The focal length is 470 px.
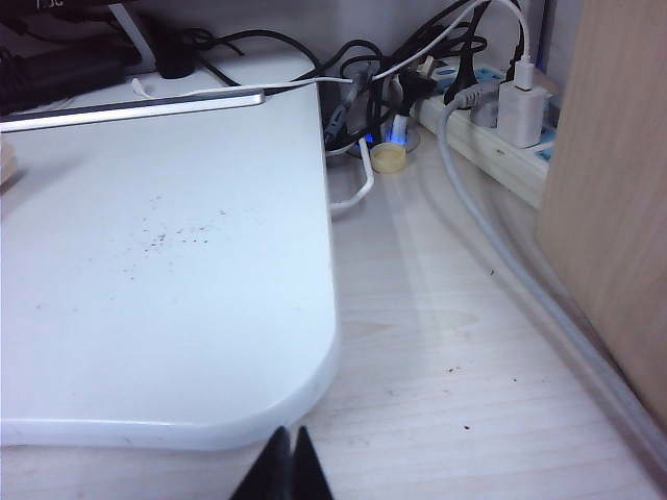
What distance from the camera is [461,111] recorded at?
416 millimetres

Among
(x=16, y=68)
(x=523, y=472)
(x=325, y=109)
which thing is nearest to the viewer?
(x=523, y=472)

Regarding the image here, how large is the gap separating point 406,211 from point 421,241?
3.9 cm

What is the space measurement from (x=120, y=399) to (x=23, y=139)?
13.01 inches

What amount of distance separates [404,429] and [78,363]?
0.152 metres

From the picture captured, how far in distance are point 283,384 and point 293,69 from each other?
14.96 inches

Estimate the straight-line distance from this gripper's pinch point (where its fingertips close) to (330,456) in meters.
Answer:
0.140

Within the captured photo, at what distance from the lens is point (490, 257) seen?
0.320 m

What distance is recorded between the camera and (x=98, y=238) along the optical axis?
0.281 meters

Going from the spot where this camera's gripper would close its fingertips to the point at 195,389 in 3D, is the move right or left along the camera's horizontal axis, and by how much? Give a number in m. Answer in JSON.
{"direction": "left", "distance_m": 0.049}

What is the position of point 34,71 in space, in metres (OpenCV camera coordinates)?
(-0.300, -0.175, 0.467)

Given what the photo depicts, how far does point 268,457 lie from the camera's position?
84 mm

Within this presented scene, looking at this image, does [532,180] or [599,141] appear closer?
[599,141]

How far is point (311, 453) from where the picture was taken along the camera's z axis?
8.5 cm

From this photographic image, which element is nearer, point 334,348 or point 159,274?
point 334,348

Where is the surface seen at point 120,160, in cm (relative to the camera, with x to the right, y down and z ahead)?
(-16.6, -6.6, 36.0)

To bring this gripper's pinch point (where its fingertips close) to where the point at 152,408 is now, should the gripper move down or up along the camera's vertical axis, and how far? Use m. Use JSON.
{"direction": "down", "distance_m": 0.026}

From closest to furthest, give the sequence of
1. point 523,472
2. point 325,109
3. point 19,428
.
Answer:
point 19,428
point 523,472
point 325,109

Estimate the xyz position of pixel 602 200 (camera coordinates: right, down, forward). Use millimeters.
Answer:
(132, -24, 238)

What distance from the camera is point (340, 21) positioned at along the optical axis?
529 mm

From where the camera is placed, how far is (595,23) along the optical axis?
0.226 metres

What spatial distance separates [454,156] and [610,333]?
0.731 ft

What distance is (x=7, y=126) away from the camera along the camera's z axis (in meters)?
0.427

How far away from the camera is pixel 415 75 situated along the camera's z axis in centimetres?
45.5

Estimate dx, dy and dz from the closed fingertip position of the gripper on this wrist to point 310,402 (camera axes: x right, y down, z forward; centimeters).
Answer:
(-0.3, 2.5, 9.6)

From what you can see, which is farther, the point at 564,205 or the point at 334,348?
the point at 564,205

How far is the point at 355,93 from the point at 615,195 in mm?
269
